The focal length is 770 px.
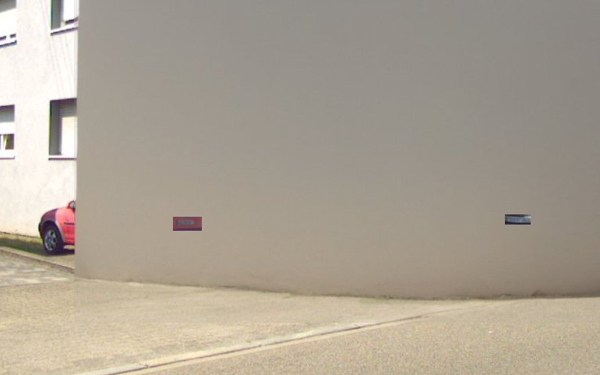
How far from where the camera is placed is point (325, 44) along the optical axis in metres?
20.3

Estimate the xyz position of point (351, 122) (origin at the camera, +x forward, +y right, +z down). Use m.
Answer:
(21.28, 1.31, -1.67)

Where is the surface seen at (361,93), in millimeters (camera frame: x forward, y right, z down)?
(21574, 1585, -2457)

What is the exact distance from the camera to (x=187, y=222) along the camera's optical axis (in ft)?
42.6

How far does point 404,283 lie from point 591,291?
2.83 meters

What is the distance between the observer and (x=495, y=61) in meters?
27.7

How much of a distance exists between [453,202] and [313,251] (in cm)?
1069

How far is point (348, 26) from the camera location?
21013 mm

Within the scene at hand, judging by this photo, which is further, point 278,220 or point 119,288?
point 278,220

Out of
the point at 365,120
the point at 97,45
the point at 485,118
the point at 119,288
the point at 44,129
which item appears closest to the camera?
the point at 119,288

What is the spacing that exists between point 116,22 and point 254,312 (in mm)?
8420

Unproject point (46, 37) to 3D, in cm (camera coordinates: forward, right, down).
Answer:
(1711, -581, -334)

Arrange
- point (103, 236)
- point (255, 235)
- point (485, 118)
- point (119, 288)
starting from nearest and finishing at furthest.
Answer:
point (119, 288) → point (103, 236) → point (255, 235) → point (485, 118)

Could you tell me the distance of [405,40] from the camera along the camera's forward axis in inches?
934

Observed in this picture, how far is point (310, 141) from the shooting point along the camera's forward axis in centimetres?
1990

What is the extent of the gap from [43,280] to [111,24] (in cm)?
689

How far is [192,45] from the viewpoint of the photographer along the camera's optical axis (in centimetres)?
1672

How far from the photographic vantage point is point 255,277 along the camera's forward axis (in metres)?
11.9

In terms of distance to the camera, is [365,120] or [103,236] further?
[365,120]

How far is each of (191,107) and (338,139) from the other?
17.3 ft

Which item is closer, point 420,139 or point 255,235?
point 255,235

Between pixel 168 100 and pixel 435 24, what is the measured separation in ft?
35.8

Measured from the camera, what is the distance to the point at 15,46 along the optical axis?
18.0 m
